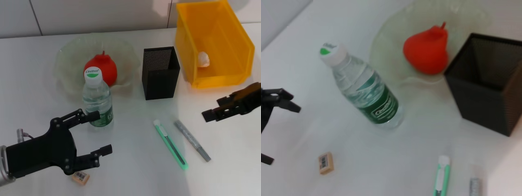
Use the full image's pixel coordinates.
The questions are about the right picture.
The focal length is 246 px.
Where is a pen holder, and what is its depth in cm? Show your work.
Location: (489, 81)
Edges: (483, 35), (483, 125)
Size in the image = 125 - 35 = 90 px
Real size ≈ 12.3 cm
Depth = focal length × real size / size in the image = 246 × 12.3 / 90 = 33.6 cm
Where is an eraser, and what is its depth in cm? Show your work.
Location: (326, 162)
Edges: (324, 153), (327, 173)
Size in the image = √((327 - 324)² + (173 - 153)²) = 20 px
Real size ≈ 3.3 cm
Depth = focal length × real size / size in the image = 246 × 3.3 / 20 = 40.6 cm
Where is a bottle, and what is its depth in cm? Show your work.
Location: (365, 92)
Edges: (346, 99), (374, 70)
Size in the image = √((374 - 346)² + (99 - 70)²) = 40 px
Real size ≈ 5.6 cm
Depth = focal length × real size / size in the image = 246 × 5.6 / 40 = 34.4 cm
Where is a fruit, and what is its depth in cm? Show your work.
Location: (426, 49)
Edges: (421, 31), (440, 72)
Size in the image = √((440 - 421)² + (72 - 31)²) = 45 px
Real size ≈ 8.0 cm
Depth = focal length × real size / size in the image = 246 × 8.0 / 45 = 43.7 cm
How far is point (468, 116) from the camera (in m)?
0.355
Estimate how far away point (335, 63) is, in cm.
30.7
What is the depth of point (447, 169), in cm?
33.2
